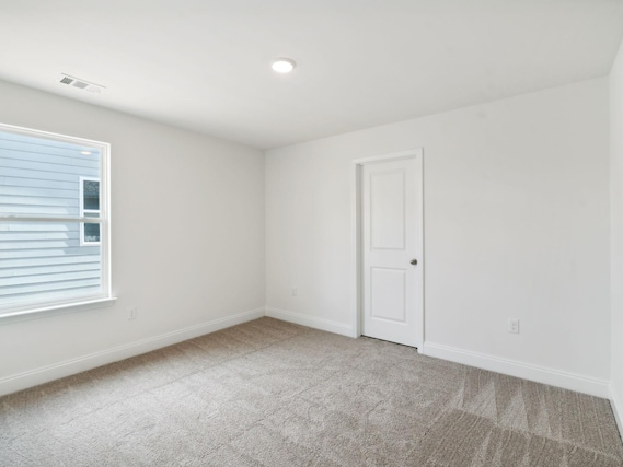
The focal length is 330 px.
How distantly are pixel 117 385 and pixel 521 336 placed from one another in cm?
344

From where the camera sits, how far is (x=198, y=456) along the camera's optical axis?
1.91 meters

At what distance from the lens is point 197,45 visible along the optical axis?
2097mm

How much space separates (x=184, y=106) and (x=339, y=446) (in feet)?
9.96

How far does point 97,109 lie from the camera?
122 inches

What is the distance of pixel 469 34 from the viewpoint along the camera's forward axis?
2.02 m

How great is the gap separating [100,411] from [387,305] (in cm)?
282

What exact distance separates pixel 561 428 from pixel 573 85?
8.24ft

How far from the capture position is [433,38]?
2.06 m

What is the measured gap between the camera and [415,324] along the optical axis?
3.57 metres

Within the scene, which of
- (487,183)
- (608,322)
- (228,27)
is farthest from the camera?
(487,183)

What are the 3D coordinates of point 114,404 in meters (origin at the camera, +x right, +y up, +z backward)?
(-1.47, -1.27, -2.46)

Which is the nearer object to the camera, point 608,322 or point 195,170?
point 608,322

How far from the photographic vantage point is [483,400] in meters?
2.52

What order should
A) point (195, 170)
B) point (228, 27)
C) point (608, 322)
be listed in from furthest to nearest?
1. point (195, 170)
2. point (608, 322)
3. point (228, 27)

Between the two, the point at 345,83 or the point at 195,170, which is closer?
the point at 345,83

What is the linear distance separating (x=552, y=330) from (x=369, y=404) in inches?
64.4

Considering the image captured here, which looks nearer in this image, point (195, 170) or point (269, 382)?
point (269, 382)

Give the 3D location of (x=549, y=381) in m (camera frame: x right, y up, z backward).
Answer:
(1.93, -1.20, -2.75)

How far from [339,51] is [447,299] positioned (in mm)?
2422

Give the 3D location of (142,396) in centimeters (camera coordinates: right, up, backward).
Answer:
(-131, -127, -258)

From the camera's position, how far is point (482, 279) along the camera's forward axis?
309cm

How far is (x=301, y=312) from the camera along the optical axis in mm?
4491
